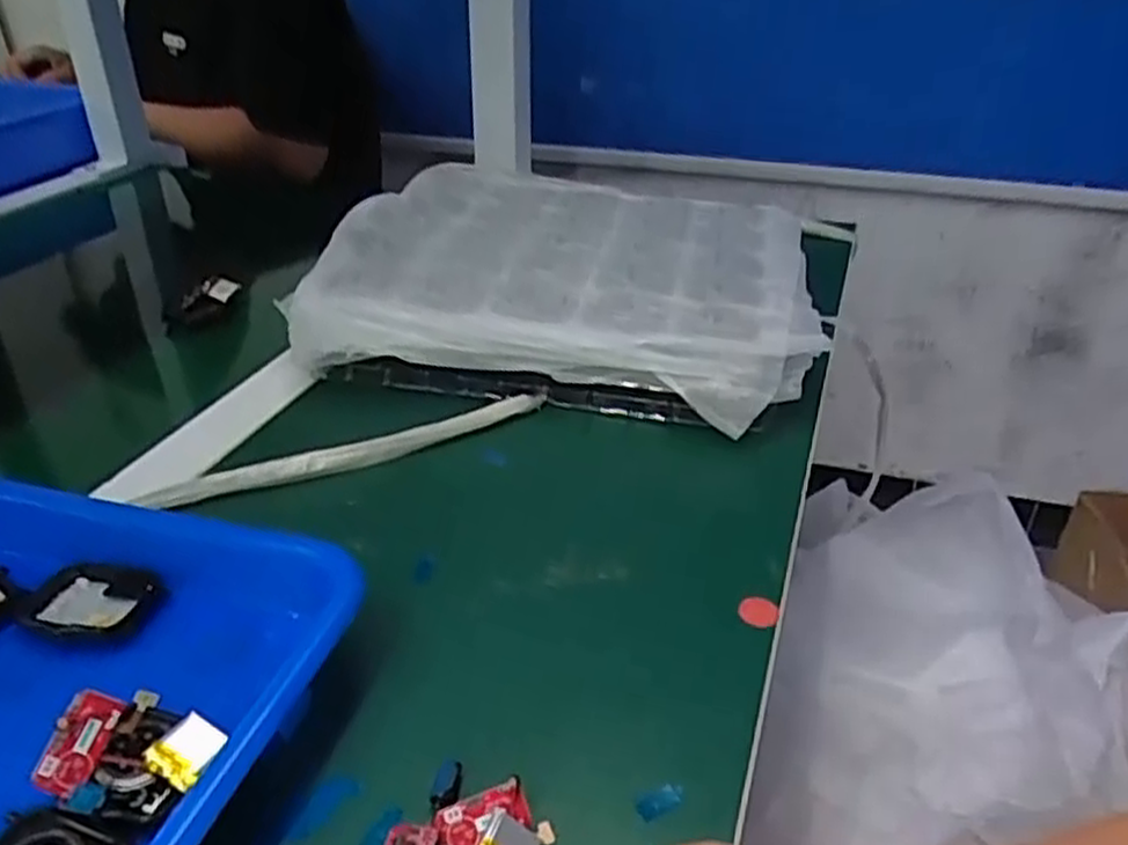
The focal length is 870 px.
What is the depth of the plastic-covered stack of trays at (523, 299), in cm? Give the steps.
Endpoints: (309, 271), (827, 351)
True size ≈ 33.3 cm
Apparent size = √((827 - 309)² + (351 - 271)²) = 524 px
Distance = focal length · true size / apparent size = 870 · 33.3 / 524 = 55.3 cm
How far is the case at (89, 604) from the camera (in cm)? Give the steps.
Endpoints: (26, 598), (156, 603)
True size ≈ 4.9 cm
Apparent size = √((156 - 26)² + (603 - 598)²) = 130 px
Distance = focal length · true size / apparent size = 870 · 4.9 / 130 = 32.8 cm
